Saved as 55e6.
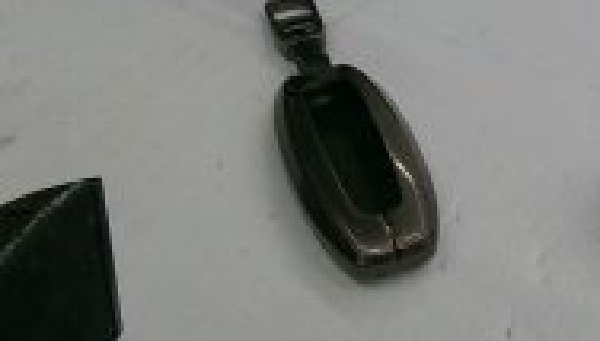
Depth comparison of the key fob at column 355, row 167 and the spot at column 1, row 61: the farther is the spot at column 1, row 61.
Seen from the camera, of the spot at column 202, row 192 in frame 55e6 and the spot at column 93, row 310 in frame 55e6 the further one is the spot at column 202, row 192 in frame 55e6.
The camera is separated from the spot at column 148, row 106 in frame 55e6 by 10.5 in.
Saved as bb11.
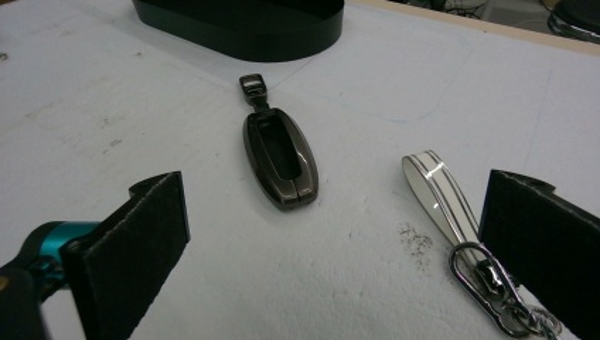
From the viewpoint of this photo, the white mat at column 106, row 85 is 11.4 in away.
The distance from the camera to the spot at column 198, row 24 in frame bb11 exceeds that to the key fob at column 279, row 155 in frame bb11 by 4.8 in.
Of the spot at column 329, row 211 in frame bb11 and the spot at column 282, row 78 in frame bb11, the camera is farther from the spot at column 282, row 78 in frame bb11.
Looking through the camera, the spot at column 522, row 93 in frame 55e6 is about 9.7 in away.
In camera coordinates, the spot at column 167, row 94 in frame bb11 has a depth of 10.9 in.
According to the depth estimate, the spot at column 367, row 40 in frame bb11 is 13.2 in from the camera.
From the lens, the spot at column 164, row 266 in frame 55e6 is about 8.2 in away.
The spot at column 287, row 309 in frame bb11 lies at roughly 5.9 in from the camera.
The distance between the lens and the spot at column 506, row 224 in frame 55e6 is 8.0 in.
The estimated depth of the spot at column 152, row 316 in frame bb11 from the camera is 5.8 in.
